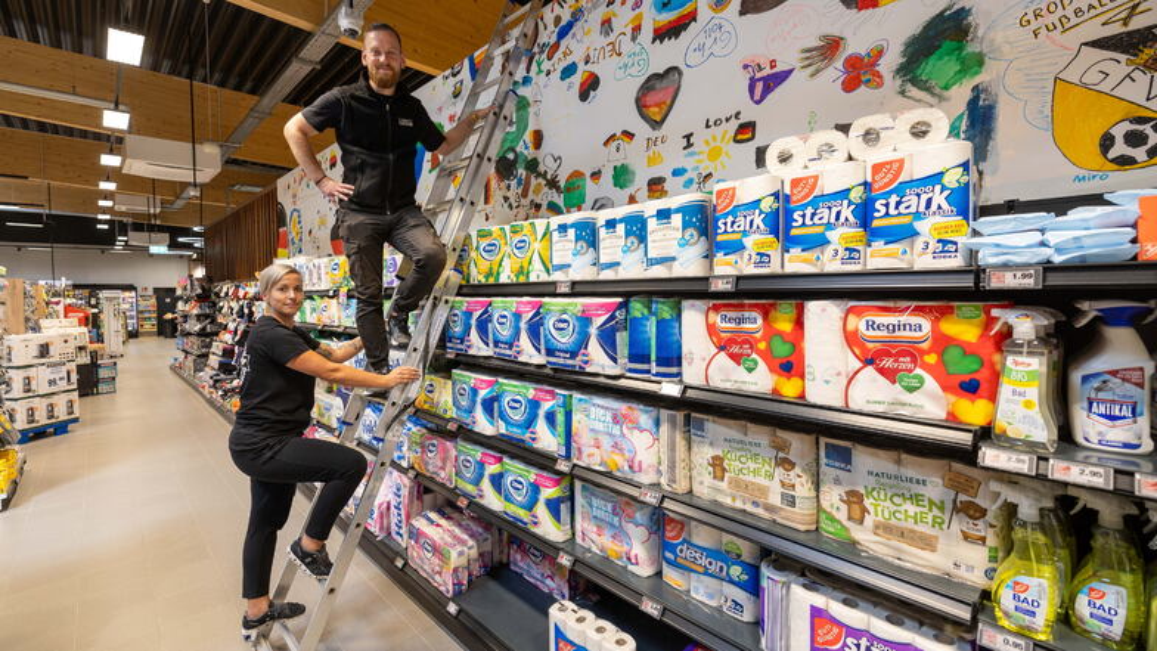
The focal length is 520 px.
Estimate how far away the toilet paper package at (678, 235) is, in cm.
172.3
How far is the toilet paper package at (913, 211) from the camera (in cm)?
123.8
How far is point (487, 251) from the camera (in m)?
2.590
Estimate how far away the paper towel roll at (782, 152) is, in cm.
160.3
